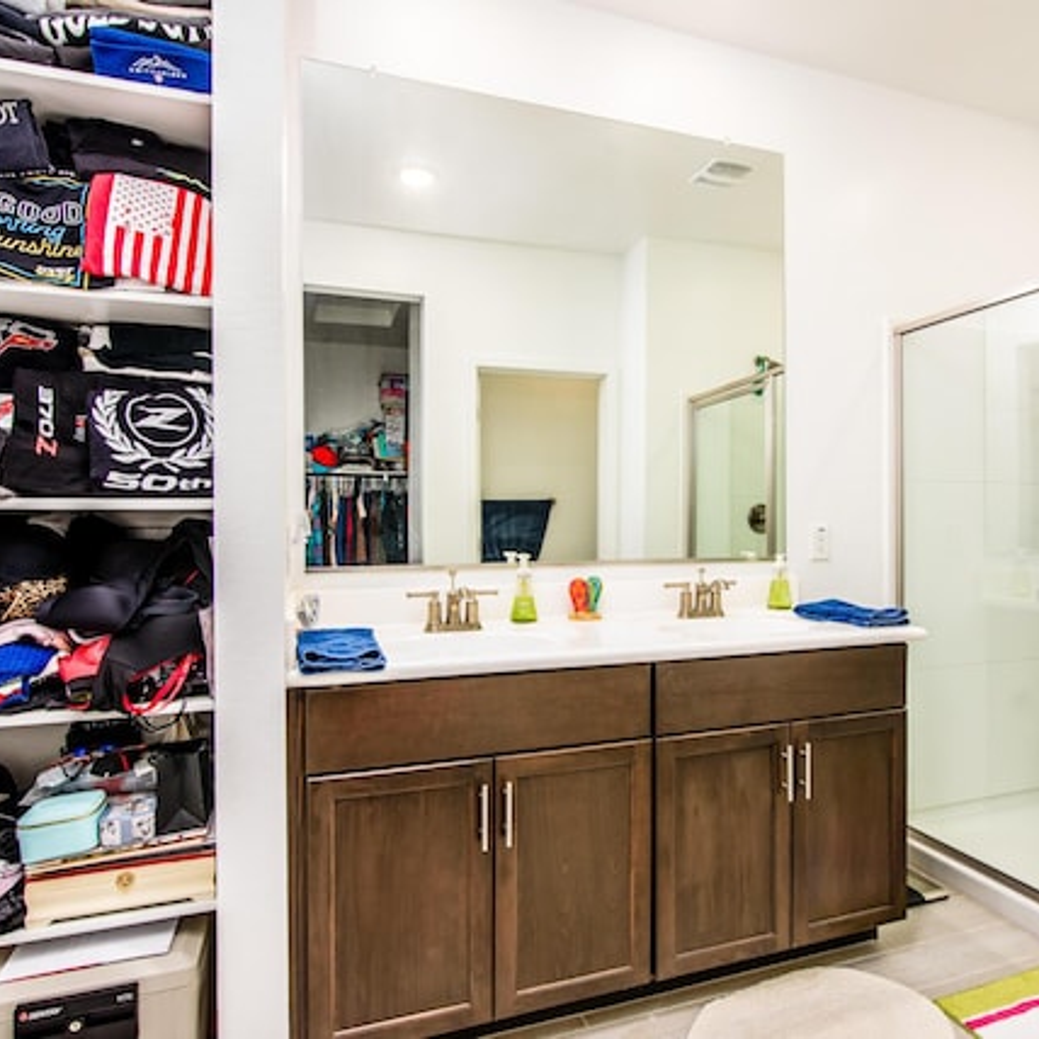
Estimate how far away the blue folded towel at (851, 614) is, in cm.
218.6
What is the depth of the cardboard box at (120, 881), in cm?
150.9
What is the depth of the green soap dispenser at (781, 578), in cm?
248.4
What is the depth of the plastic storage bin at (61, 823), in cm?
147.7
